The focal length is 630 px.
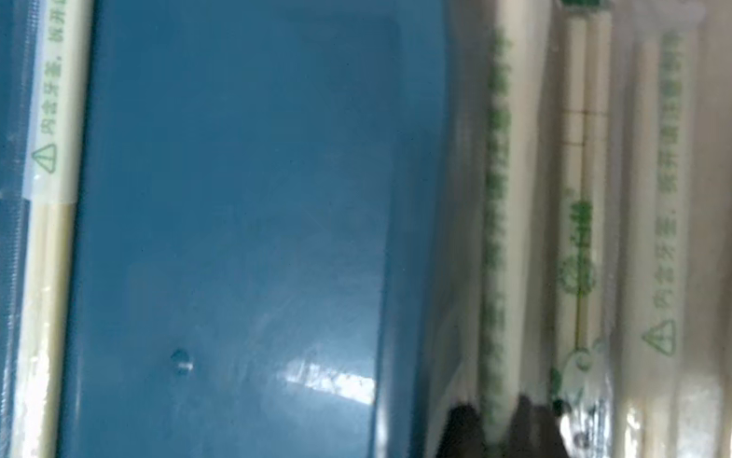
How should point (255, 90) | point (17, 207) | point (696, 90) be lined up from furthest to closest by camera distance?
point (17, 207), point (255, 90), point (696, 90)

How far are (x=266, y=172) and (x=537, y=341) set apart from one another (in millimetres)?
73

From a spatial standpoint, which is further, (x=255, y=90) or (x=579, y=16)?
(x=255, y=90)

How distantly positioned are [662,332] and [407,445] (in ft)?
0.215

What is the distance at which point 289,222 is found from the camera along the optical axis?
0.522ft

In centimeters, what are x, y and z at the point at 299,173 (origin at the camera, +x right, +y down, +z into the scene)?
(-1.4, -1.3, 15.5)

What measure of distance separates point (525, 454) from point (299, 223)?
88mm

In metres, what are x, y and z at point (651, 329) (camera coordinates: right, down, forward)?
(0.057, 0.019, 0.122)

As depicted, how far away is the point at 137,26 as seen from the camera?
165mm

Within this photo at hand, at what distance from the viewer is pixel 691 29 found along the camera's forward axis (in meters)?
0.109

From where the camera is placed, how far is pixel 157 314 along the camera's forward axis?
180 mm

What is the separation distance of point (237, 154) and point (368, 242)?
0.038m

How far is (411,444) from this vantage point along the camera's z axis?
8.4 centimetres

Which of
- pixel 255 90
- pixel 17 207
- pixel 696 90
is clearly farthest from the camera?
pixel 17 207

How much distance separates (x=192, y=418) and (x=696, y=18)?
150mm

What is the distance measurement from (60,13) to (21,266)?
0.207 feet

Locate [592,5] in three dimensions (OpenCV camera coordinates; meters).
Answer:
(0.046, -0.042, 0.116)

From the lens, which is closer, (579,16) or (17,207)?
(579,16)

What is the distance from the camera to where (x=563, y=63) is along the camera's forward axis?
0.397 ft

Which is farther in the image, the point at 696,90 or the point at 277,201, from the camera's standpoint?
the point at 277,201

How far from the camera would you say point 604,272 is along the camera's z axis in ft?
0.412

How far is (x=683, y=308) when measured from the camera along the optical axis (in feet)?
0.394

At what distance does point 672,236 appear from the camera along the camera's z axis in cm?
11.7
